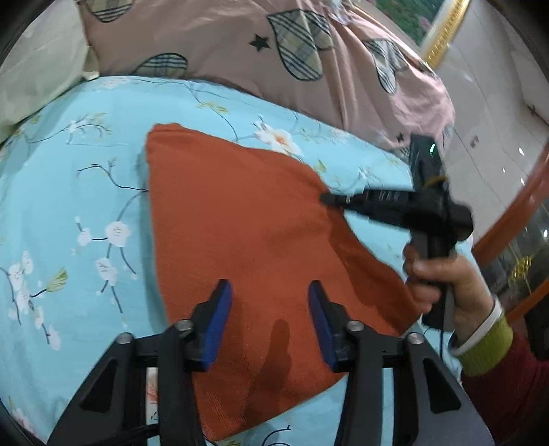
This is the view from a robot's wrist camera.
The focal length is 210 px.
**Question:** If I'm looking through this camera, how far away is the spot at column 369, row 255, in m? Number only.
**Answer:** 0.227

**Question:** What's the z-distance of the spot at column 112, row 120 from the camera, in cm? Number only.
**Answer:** 23.0

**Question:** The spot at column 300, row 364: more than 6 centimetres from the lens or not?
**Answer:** yes

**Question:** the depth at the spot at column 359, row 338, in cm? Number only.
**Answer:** 6.8

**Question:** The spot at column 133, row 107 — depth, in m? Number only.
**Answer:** 0.261

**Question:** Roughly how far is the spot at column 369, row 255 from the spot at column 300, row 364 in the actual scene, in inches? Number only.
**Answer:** 5.9

